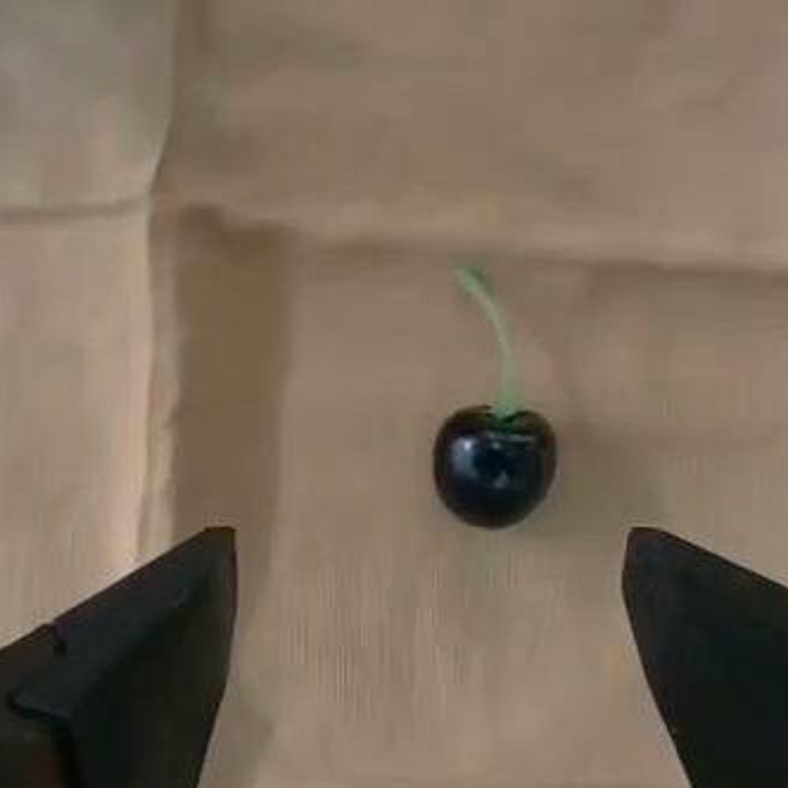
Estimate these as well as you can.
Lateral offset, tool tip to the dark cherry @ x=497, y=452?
From here, 1.3 cm to the right.

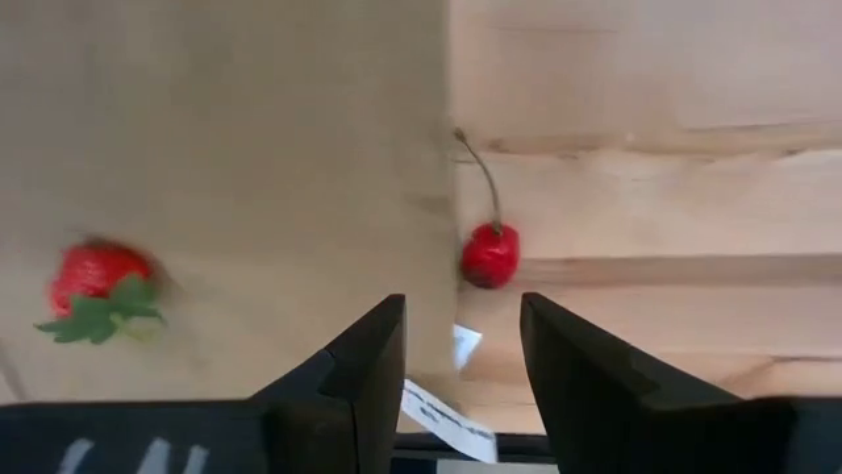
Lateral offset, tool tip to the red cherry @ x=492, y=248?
From here, 1.0 cm to the right.

